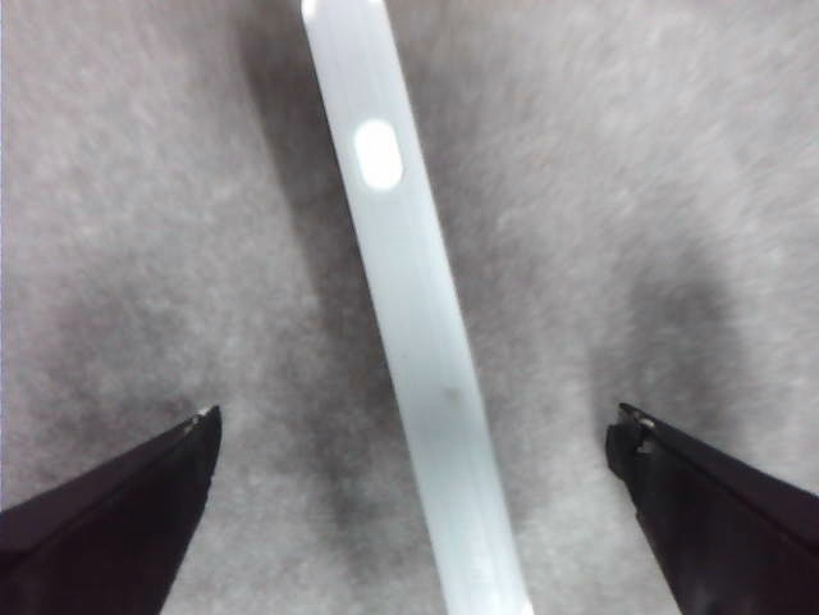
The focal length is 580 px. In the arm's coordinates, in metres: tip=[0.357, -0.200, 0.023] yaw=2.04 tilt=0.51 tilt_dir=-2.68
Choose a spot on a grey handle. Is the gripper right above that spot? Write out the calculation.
Grey handle: at (416, 322)
Where the gripper would land: (418, 425)
Gap right in the picture ~ 0.000 m
Gap up in the picture ~ 0.024 m
Picture right, in the arm's axes = (cos(yaw), sin(yaw)) = (cos(2.04), sin(2.04)) = (-0.452, 0.892)
Picture up, in the arm's axes = (-sin(yaw), cos(yaw)) = (-0.892, -0.452)
Move = gap right * picture right + gap up * picture up = 0.000 * (-0.452, 0.892) + 0.024 * (-0.892, -0.452) = (-0.021, -0.011) m
New position = tip + move = (0.357, -0.200) + (-0.021, -0.011) = (0.336, -0.211) m
Length of the move = sqrt((-0.021)**2 + (-0.011)**2) = 0.024 m
Lined up (within 0.02 m)? 0.024 >= 0.02, so no
